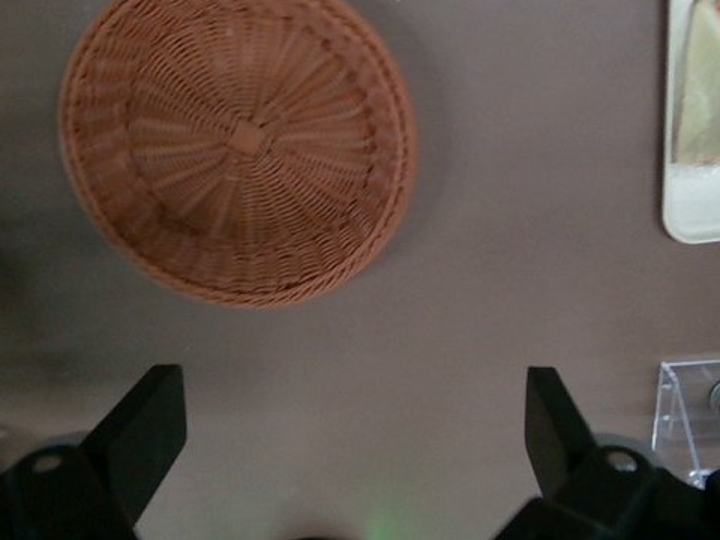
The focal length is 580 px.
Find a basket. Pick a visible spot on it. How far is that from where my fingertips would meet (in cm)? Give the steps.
Where the fingertips would meet: pixel (359, 375), depth: about 16.3 cm
Basket: pixel (237, 128), depth: about 51.3 cm
Ahead = object depth - fingertip depth = 51.3 - 16.3 = 35.0 cm
Right of the fingertips: about -13.4 cm
Down from the fingertips: about -10.6 cm
Straight-line distance = sqrt(ahead^2 + right^2 + down^2) = sqrt(35.0^2 + (-13.4)^2 + (-10.6)^2) = 38.9 cm
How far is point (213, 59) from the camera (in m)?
0.492
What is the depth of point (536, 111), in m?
0.525
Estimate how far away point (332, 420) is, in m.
0.635
